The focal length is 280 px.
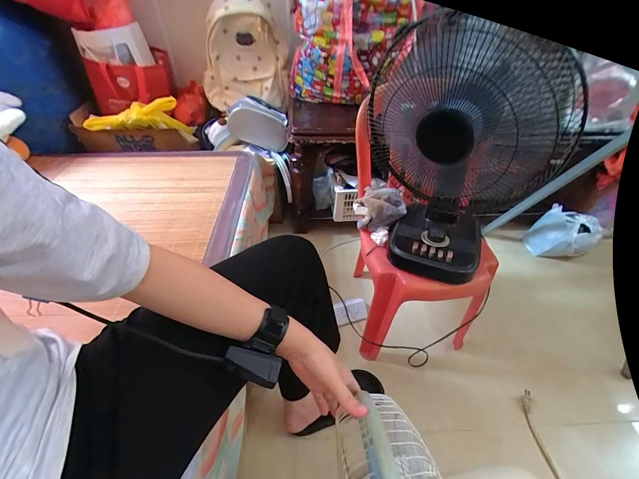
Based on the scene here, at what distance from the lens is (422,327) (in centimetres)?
90.5

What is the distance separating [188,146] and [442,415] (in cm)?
112.3

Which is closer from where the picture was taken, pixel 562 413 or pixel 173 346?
pixel 173 346

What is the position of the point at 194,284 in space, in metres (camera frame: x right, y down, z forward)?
(-0.156, 0.057, 0.352)

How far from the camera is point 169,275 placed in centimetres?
34.6

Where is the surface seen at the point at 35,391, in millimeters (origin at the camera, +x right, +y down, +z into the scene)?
(-263, 142, 262)

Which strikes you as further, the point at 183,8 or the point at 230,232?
the point at 183,8

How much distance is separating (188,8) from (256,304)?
45.49 inches

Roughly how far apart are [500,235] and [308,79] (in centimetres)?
99.5

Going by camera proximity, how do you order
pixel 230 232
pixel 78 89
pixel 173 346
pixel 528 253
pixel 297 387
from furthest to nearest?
pixel 528 253 > pixel 78 89 > pixel 230 232 > pixel 297 387 > pixel 173 346

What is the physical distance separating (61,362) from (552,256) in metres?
1.419

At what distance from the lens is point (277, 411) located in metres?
0.706

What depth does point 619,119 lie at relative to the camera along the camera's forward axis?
3.104 feet

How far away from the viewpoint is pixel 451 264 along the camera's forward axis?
0.586m

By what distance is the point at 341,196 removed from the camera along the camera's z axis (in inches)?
41.05

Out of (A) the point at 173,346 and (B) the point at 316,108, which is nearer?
(A) the point at 173,346

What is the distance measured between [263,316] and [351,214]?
0.779 metres

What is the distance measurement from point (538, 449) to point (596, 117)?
3.450 ft

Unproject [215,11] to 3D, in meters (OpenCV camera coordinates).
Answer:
(-0.345, -0.752, 0.933)

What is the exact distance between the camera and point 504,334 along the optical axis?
2.818ft

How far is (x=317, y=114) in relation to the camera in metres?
1.022

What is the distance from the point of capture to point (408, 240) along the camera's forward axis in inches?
26.04

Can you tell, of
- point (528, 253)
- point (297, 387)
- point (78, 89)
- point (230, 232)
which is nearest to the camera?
point (297, 387)
